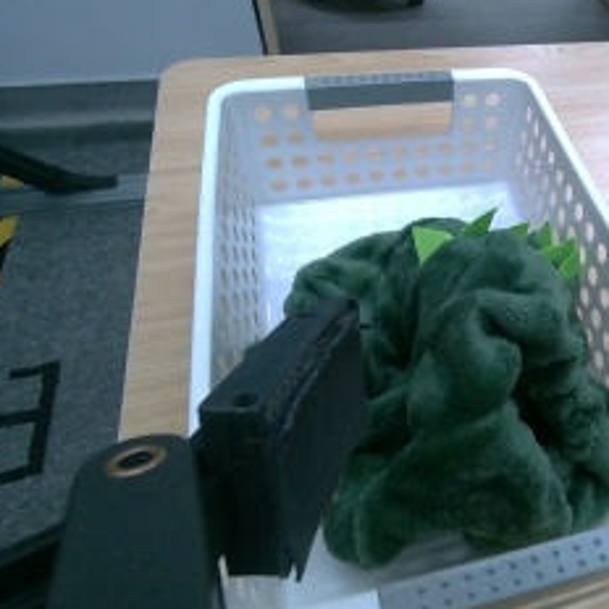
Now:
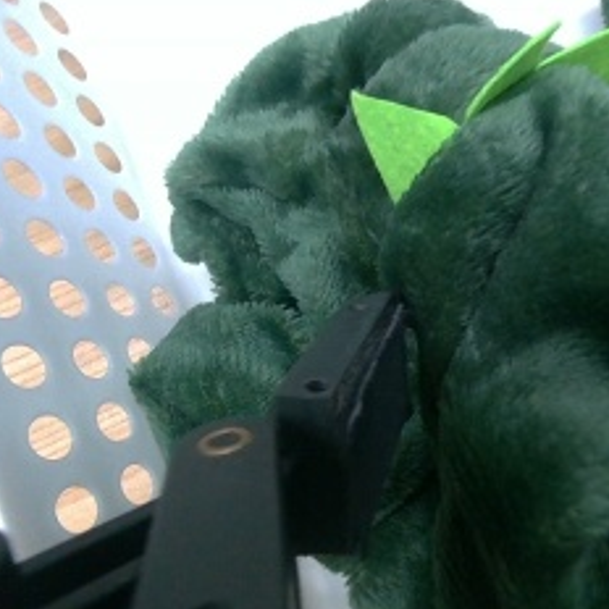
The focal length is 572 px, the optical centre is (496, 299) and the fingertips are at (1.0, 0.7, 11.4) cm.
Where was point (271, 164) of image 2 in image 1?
[353, 274]
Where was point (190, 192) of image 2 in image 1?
[308, 279]
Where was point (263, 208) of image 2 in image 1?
[341, 294]
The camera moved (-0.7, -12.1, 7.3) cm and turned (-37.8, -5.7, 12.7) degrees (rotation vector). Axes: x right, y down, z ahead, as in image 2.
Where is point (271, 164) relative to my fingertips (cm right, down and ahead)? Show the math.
Same point in image 1: (353, 274)
Lens distortion: small
Without the rotation = (353, 274) rotated by (37.8, 5.7, -12.7) degrees = (330, -135)
Disparity in y = -135 − 164 = -299 px
Pixels from centre = -135 − 299 = -434 px
Depth = (focal length × move down − pixels from centre × move ahead) / disparity = (572 × (-12.1) − (-434) × 7.3) / (-299) = (-6921.2 − (-3168.2)) / (-299) = -3753 / (-299) = 12.6 cm
Right of the camera = (x − centre x) × depth / focal length = (271 − 496) × 12.6 / 572 = -5.0 cm
Down from the camera = (y − centre y) × depth / focal length = (164 − 299) × 12.6 / 572 = -3.0 cm
Offset = (right, down, depth) − fingertips = (-5.0, -3.0, 12.6) − (1.0, 0.7, 11.4) = (-6.0, -3.7, 1.2) cm
If I closed now, would that point be between the fingertips? no
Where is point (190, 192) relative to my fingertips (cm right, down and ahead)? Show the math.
Same point in image 1: (308, 279)
Lens distortion: small
Without the rotation = (308, 279) rotated by (37.8, 5.7, -12.7) degrees = (282, -111)
Disparity in y = -111 − 192 = -303 px
Pixels from centre = -111 − 299 = -410 px
Depth = (focal length × move down − pixels from centre × move ahead) / disparity = (572 × (-12.1) − (-410) × 7.3) / (-303) = (-6921.2 − (-2993)) / (-303) = -3928.2 / (-303) = 13.0 cm
Right of the camera = (x − centre x) × depth / focal length = (190 − 496) × 13.0 / 572 = -7.0 cm
Down from the camera = (y − centre y) × depth / focal length = (192 − 299) × 13.0 / 572 = -2.4 cm
Offset = (right, down, depth) − fingertips = (-7.0, -2.4, 13.0) − (1.0, 0.7, 11.4) = (-8.0, -3.1, 1.6) cm
If I closed now, would that point be between the fingertips? no
